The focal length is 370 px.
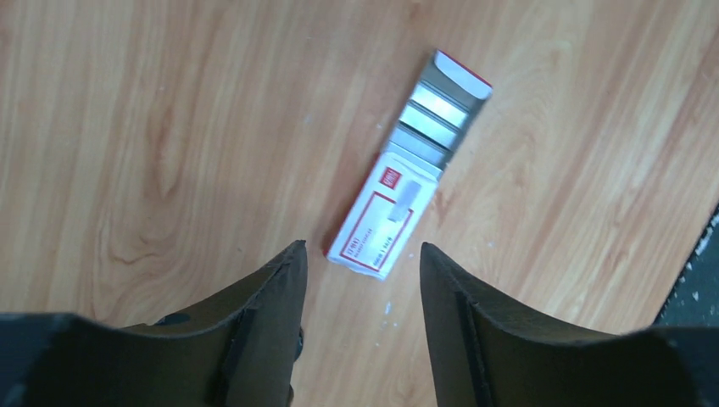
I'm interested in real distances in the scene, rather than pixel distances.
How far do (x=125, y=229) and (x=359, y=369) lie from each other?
167mm

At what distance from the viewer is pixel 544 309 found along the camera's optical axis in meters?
0.261

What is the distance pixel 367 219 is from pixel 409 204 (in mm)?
25

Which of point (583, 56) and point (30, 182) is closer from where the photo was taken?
point (30, 182)

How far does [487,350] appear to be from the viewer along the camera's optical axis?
6.8 cm

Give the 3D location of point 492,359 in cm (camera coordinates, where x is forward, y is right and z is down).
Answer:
(6.6, 2.3, 2.8)

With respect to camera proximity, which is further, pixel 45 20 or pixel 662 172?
pixel 662 172

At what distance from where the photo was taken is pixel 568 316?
10.49 inches

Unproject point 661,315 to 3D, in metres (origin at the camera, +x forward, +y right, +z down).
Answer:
(0.282, 0.230, 0.084)

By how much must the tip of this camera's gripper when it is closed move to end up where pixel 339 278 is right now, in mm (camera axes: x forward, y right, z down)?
(78, -15, 27)

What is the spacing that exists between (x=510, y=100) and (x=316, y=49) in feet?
0.384

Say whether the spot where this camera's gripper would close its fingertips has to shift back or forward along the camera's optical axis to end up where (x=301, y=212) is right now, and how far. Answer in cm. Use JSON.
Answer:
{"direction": "forward", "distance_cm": 6.4}

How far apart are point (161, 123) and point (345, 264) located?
0.403 ft

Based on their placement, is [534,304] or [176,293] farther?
[534,304]

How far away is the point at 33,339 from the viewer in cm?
3.2

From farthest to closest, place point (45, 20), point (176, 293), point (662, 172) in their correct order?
point (662, 172) → point (176, 293) → point (45, 20)

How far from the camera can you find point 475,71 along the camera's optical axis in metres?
0.210

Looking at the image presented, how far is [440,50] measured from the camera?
20.4 centimetres

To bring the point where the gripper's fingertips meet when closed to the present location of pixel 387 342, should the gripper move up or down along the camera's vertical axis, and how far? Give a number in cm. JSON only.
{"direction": "down", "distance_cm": 7.4}

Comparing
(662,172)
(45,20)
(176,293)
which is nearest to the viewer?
(45,20)

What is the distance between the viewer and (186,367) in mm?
49

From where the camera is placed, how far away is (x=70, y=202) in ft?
0.622

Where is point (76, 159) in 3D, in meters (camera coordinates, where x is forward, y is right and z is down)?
(0.185, -0.148, -0.024)

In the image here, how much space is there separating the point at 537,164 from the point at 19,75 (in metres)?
0.282

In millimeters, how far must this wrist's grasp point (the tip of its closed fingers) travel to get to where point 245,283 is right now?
61

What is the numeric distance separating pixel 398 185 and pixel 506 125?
0.078 meters

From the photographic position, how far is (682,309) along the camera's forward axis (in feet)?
0.927
